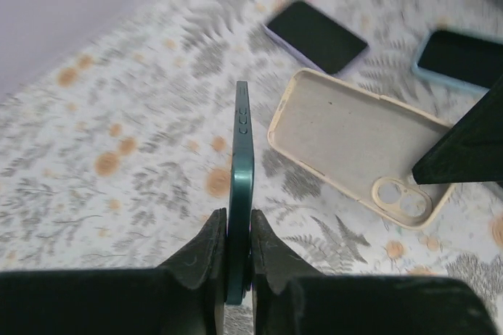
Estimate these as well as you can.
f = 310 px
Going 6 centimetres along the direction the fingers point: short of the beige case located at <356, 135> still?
Yes
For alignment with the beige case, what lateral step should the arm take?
9.2 centimetres to the right
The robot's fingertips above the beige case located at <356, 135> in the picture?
No
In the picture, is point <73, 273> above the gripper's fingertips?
No
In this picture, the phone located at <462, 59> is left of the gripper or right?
Right
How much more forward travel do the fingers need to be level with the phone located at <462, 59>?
26.6 centimetres
